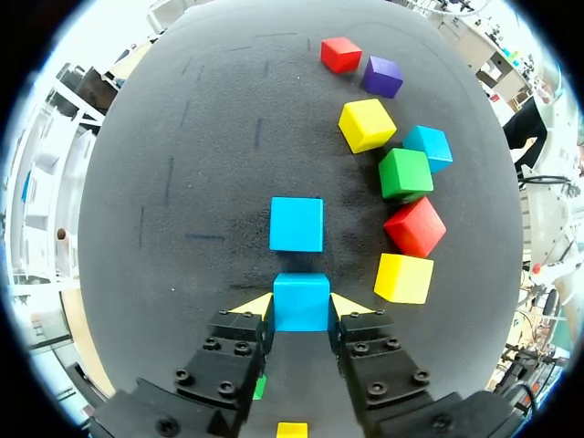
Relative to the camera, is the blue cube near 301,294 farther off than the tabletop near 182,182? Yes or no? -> No.
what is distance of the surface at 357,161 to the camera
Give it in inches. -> 5.7in or so.
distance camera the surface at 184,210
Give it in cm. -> Roughly 13.9cm.
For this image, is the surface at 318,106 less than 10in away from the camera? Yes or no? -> Yes.
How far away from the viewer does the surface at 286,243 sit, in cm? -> The camera is 10.7cm from the surface at 286,243.
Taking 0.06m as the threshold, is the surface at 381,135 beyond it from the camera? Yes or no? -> Yes.
